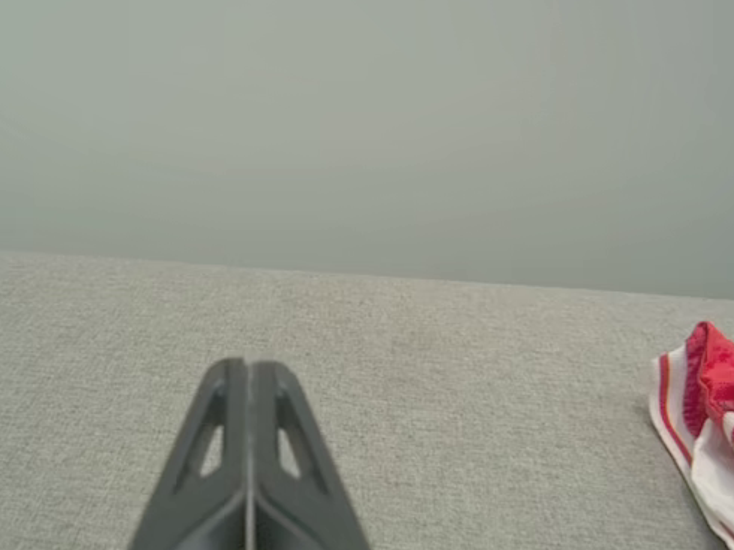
Measured from the camera, the point at (x=381, y=384) is 355 mm away.
Of the point at (x=420, y=123) and the point at (x=32, y=547), the lower depth value goes to the point at (x=32, y=547).
The distance between the lens and the point at (x=14, y=205) is 696 mm.
The segment joining the point at (x=14, y=205) and the point at (x=651, y=473) has a length of 618 mm.
Of the pair the point at (x=470, y=299) and the point at (x=129, y=354), the one farther out is the point at (x=470, y=299).
